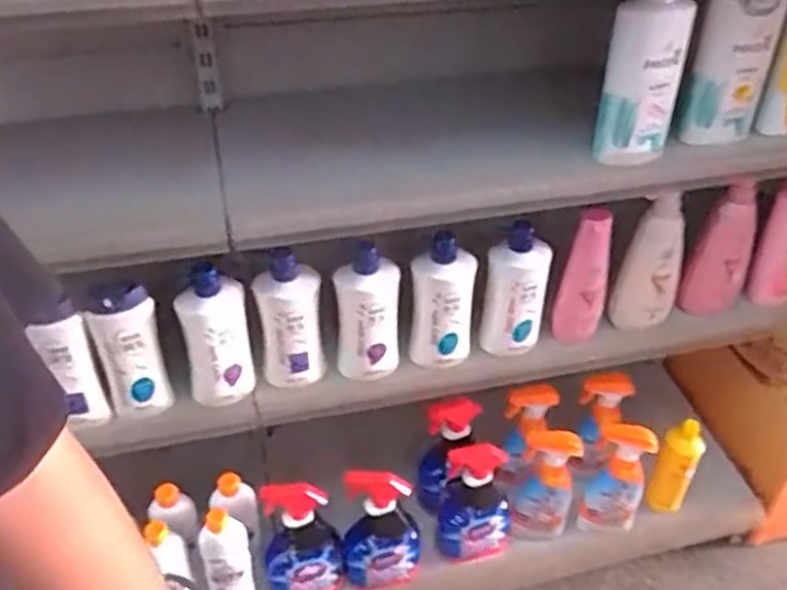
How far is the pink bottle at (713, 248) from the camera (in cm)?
126.3
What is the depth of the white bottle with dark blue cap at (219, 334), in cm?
103.5
